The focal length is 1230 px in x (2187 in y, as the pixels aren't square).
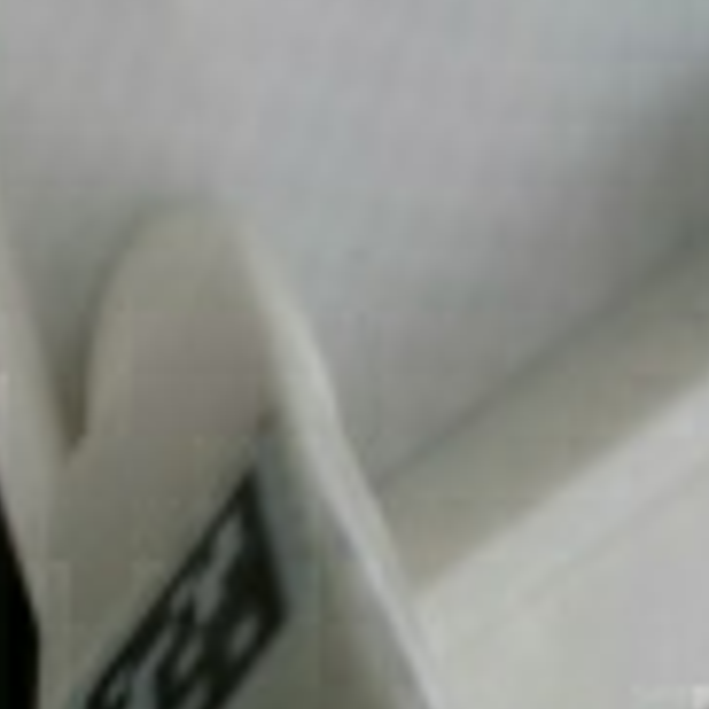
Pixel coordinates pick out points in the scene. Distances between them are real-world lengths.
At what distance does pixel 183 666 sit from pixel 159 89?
0.086 m

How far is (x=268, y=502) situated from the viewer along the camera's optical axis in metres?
0.104

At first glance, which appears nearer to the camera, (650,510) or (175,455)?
(175,455)

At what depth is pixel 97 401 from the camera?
162mm

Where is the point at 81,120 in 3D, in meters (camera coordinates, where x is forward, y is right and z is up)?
(0.173, -0.038, 0.018)

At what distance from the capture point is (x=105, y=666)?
0.361 feet

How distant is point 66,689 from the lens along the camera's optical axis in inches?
4.48

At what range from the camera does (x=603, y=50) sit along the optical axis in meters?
0.189

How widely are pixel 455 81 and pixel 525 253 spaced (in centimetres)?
1.9

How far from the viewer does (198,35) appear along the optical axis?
17.5cm

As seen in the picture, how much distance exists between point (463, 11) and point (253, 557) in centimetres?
9.4

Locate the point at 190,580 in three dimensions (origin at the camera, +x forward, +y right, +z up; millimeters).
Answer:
(106, -14, -11)

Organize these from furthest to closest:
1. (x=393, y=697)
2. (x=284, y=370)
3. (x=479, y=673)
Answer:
(x=479, y=673), (x=284, y=370), (x=393, y=697)

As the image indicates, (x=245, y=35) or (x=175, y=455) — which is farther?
(x=245, y=35)

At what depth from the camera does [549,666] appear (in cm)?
17.3

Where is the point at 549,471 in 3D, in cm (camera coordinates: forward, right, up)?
(17.4, 2.7, -0.9)

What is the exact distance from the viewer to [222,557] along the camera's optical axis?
10.5 cm

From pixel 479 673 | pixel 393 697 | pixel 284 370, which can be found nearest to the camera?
pixel 393 697

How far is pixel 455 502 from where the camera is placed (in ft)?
0.584

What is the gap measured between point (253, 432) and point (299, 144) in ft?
0.225

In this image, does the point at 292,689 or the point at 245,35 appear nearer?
the point at 292,689

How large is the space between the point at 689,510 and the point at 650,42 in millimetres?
42

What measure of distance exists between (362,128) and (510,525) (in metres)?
0.040
